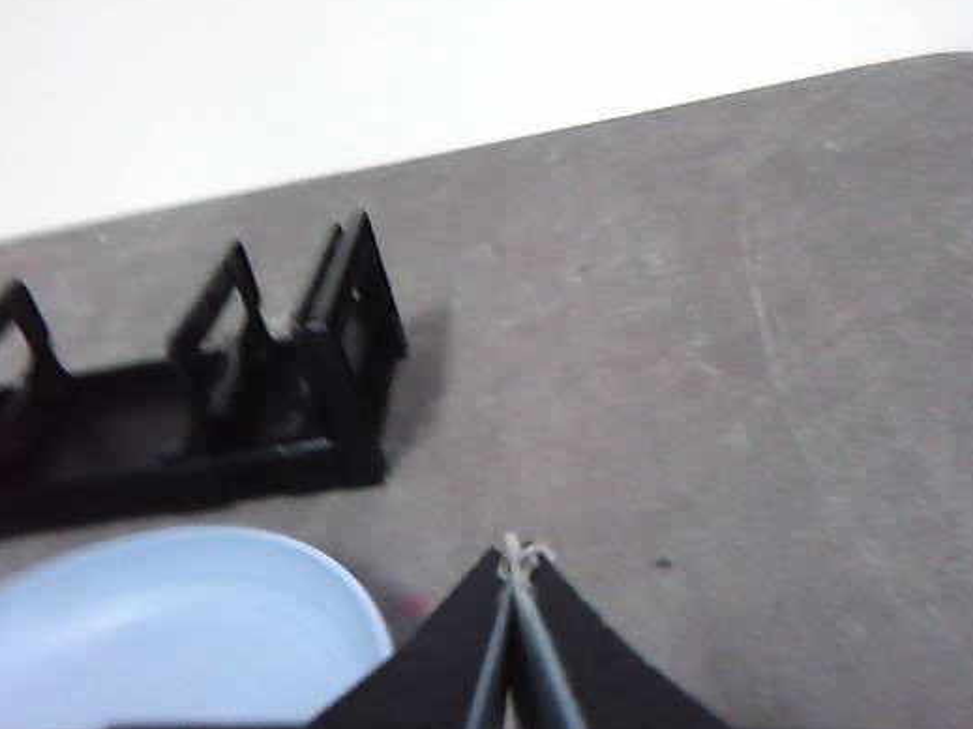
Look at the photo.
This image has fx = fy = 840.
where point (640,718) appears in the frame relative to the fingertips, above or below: below
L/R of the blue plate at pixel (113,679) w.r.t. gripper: left
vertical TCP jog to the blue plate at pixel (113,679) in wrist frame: down: 124mm
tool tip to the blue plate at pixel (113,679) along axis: 125mm
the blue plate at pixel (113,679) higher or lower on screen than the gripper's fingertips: lower
